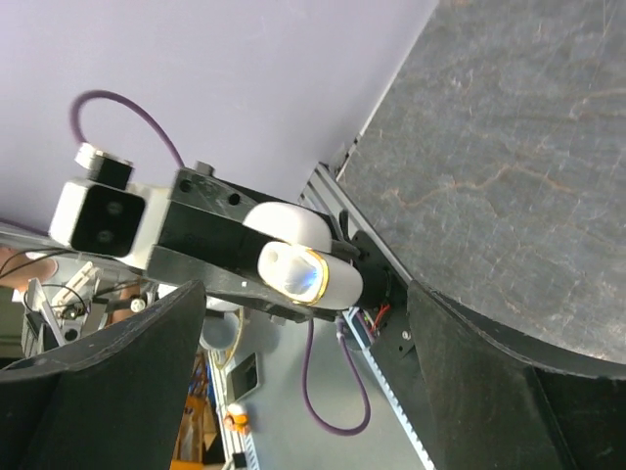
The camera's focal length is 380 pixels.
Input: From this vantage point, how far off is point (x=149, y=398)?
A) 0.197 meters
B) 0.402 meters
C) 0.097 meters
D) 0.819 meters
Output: C
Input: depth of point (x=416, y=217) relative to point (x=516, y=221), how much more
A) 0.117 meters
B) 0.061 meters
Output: A
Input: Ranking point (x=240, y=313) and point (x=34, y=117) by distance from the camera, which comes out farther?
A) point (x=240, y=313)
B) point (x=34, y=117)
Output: A
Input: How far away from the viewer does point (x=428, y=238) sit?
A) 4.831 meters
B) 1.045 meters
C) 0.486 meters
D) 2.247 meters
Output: C
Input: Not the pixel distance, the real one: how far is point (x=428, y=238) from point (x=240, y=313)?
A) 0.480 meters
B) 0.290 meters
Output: A
